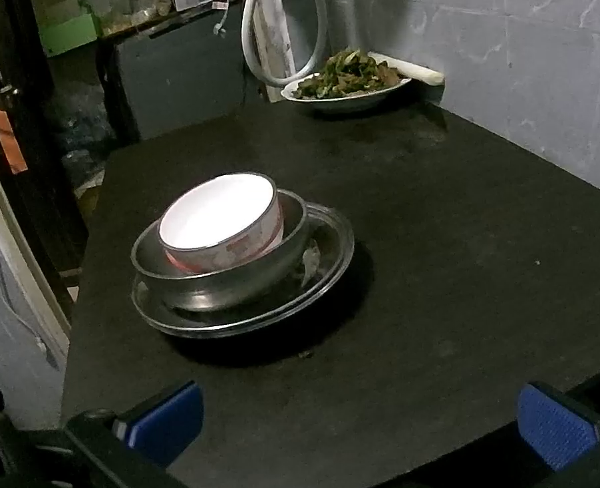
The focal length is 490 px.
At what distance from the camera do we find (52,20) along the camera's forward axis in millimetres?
1876

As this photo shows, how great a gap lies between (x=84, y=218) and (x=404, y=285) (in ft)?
5.89

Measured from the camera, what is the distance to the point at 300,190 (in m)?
0.50

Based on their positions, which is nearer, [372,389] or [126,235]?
[372,389]

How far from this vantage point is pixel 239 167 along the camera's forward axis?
58.4cm

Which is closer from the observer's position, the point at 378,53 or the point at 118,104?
the point at 378,53

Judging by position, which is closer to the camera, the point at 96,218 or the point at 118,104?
the point at 96,218

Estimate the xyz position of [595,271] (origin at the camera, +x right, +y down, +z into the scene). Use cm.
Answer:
(20.5, 1.8, 30.2)

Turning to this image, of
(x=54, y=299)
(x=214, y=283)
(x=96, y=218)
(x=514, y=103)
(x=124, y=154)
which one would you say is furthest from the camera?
(x=54, y=299)

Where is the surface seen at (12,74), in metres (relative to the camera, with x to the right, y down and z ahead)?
(-1.055, -0.611, 1.501)

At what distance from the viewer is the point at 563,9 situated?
1.196ft

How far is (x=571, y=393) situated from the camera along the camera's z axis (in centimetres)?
22.9

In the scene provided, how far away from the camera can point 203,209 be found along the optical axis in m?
0.34

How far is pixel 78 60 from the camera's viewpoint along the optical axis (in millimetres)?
1944

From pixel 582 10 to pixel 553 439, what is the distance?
39.6cm

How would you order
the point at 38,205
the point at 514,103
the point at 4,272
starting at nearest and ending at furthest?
the point at 514,103, the point at 4,272, the point at 38,205

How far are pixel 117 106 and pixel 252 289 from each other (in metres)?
1.81

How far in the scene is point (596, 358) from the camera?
24.0 centimetres

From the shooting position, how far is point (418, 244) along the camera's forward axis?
0.38 m

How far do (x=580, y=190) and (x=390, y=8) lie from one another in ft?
1.48

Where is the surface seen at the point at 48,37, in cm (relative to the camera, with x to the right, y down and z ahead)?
(-111.6, -89.2, 182.6)

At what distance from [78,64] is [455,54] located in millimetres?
1905

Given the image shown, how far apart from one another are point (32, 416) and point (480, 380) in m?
1.39
